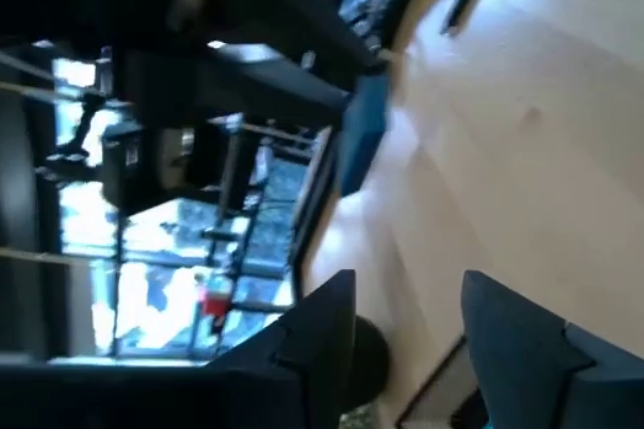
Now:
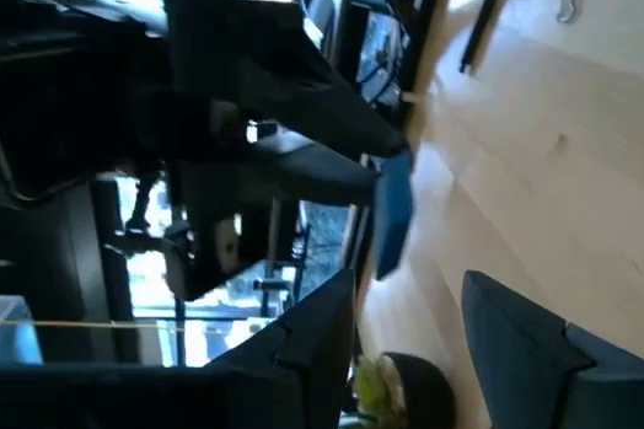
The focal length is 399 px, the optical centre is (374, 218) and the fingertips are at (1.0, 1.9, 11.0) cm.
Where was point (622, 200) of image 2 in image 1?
[581, 179]
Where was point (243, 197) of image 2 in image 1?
[200, 101]
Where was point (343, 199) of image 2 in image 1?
[310, 118]
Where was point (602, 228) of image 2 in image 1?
[558, 205]
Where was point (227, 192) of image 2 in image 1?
[182, 93]
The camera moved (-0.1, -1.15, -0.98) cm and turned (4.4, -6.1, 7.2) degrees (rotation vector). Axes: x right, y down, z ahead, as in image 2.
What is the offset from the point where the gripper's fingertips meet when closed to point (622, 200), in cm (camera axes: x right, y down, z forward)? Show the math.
Same point in image 1: (581, 179)
Lens distortion: small
Without the rotation = (581, 179) rotated by (-4.4, 6.1, -7.2) degrees = (631, 178)
Parallax in y = 178 − 200 = -22 px
Pixels from centre = 178 − 218 = -40 px
Depth = (focal length × move down − pixels from centre × move ahead) / parallax = (399 × (-1.15) − (-40) × (-0.98)) / (-22) = (-458.85 − 39.2) / (-22) = -498.05 / (-22) = 22.6 cm
Right of the camera ≈ 14.2 cm
Down from the camera ≈ -1.0 cm
From the fingertips = (right, down, depth) − fingertips = (14.2, -1.0, 22.6) − (1.0, 1.9, 11.0) = (13.2, -2.9, 11.6) cm
Would the fingertips close on that exact spot? no
